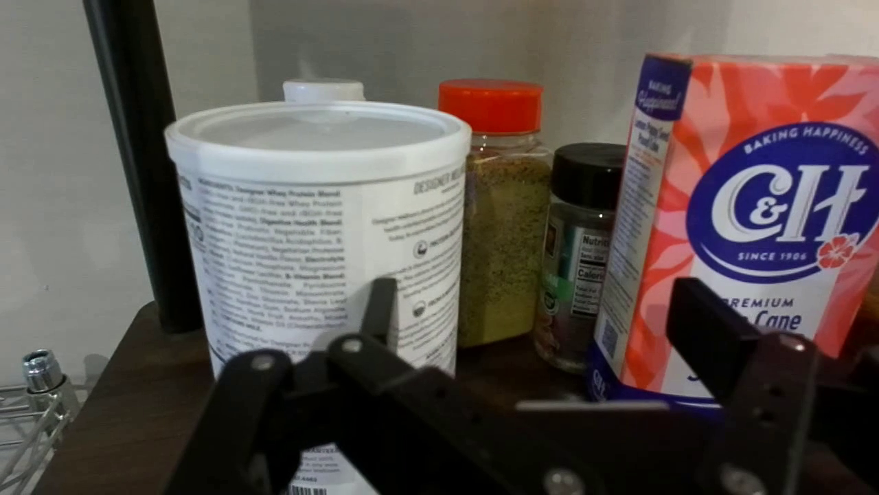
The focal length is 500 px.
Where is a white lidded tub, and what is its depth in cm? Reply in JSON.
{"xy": [323, 240], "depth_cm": 14.5}
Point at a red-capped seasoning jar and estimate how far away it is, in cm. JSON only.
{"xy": [505, 234], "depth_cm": 27.0}
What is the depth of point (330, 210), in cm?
14.2
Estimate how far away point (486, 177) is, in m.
0.252
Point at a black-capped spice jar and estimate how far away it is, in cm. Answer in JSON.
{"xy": [580, 254], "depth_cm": 25.0}
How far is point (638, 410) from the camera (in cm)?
9.8
